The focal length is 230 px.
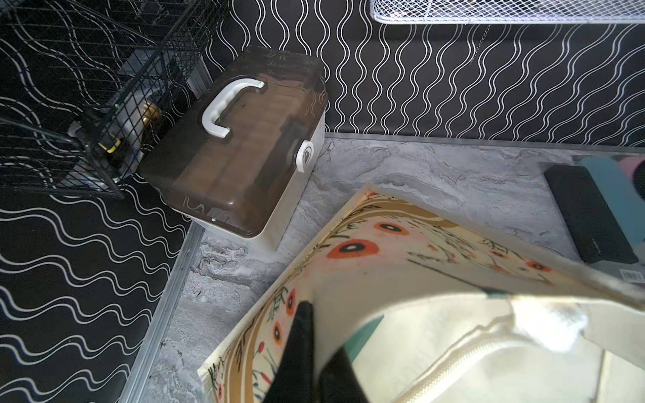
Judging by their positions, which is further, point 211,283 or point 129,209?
point 211,283

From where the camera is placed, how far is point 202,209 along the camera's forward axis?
0.314 m

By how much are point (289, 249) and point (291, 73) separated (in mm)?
318

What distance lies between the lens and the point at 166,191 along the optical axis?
1.039 ft

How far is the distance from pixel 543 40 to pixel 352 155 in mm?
403

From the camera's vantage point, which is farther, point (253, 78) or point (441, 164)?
point (441, 164)

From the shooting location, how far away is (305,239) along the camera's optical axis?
474 mm

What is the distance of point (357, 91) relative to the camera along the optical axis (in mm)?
533

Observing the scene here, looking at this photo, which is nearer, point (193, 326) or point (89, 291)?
point (89, 291)

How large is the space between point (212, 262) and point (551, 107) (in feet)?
2.657

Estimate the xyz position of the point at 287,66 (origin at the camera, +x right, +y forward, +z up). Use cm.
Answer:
(-5.7, 42.5, 21.8)

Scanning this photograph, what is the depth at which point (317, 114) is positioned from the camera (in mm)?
443

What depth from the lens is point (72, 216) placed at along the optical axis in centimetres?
30.3

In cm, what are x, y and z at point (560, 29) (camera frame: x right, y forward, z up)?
(42.9, 39.6, 26.6)

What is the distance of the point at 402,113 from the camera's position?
22.12 inches

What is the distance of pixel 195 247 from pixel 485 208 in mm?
628

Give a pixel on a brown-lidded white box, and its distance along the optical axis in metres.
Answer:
(237, 140), 0.340 metres

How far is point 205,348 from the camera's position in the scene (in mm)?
388
